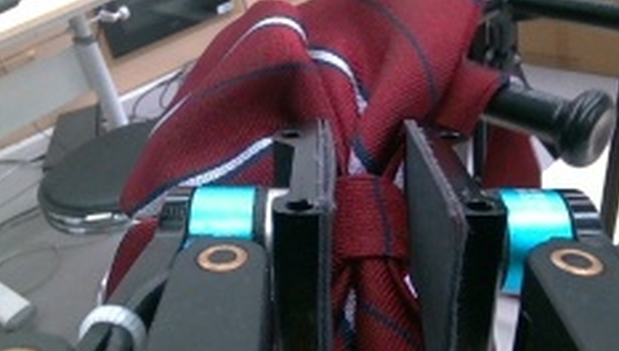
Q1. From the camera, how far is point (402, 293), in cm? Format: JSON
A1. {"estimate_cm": 9.4}

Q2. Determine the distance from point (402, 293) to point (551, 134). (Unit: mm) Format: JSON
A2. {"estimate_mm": 47}

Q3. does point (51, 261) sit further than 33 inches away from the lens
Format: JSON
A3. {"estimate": true}

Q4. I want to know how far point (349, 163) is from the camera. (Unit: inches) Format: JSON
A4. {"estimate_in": 4.5}

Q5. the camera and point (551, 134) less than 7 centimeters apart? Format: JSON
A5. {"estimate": false}

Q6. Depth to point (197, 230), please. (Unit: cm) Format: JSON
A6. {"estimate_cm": 8.0}

